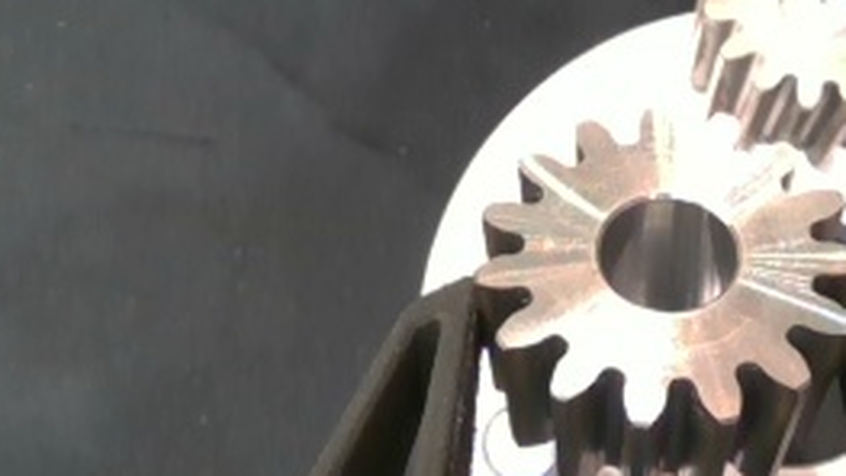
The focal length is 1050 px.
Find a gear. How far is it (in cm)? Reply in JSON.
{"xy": [670, 281], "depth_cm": 11.9}
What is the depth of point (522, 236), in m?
0.11
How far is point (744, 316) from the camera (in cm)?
10.9
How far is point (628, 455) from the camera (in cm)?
11.1
